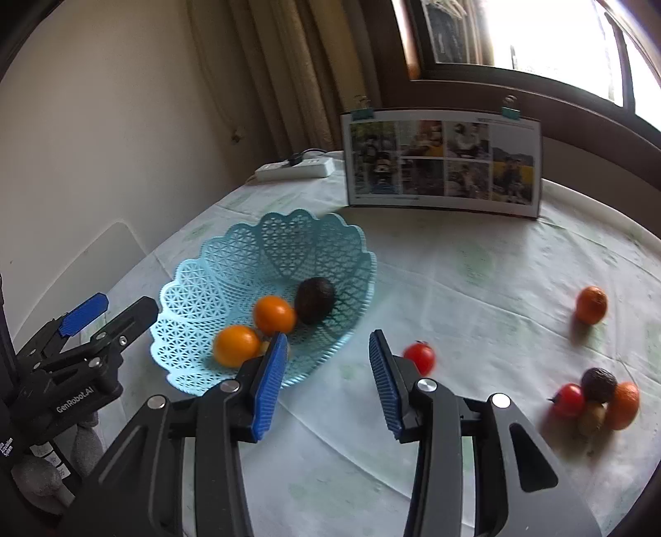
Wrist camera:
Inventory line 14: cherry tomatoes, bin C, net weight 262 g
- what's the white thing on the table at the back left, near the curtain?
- It looks like a white power strip with a dark cable plugged in.
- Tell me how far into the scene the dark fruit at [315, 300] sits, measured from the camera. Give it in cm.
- 21.2 cm.
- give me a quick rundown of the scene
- A robot gripper with blue-padded jaws is over a table with a pale cloth, and another black arm comes in from the left. A light blue lattice basket holds some orange and dark produce, with more small red, orange and dark pieces loose on the right. Behind are a sheet of photos, a white power strip, a curtain and a window.
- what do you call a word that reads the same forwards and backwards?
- It's called a palindrome.
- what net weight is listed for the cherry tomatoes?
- 262 g
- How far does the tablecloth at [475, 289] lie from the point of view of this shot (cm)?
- 21.5 cm.
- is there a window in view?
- Yes, at the upper right.
